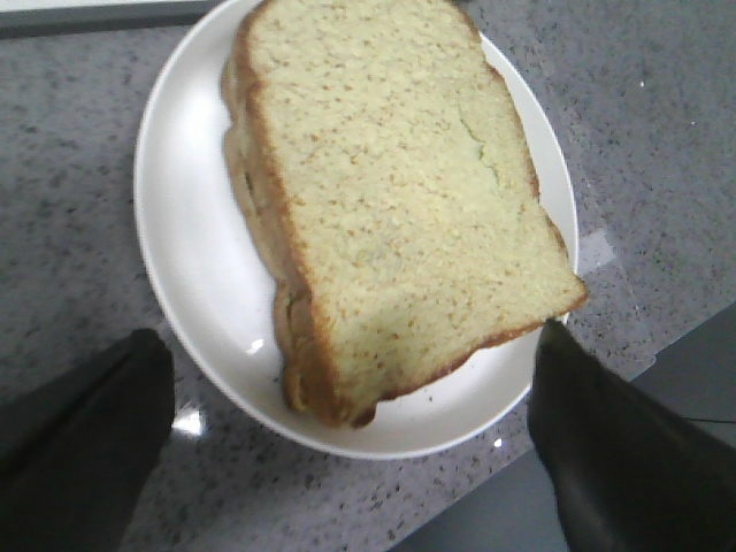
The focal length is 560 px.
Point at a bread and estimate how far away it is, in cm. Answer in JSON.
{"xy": [382, 169], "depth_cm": 18.2}
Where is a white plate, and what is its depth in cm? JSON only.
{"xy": [213, 286], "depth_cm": 18.3}
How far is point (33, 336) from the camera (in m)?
0.167
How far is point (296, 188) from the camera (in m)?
0.171
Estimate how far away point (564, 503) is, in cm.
9.3
